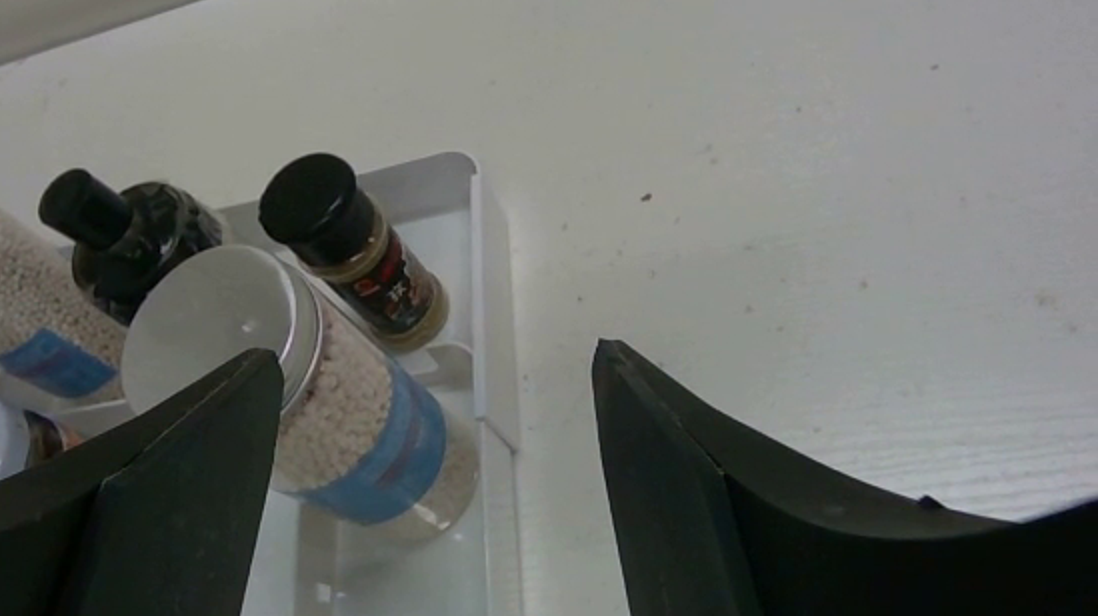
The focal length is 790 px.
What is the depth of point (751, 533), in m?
0.069
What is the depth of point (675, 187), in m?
0.370
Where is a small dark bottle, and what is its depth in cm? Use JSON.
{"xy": [141, 233], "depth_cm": 30.5}
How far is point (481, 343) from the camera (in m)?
0.313
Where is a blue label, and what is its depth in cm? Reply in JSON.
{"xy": [47, 363], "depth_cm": 35.0}
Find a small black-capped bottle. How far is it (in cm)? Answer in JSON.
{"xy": [313, 209], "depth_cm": 29.4}
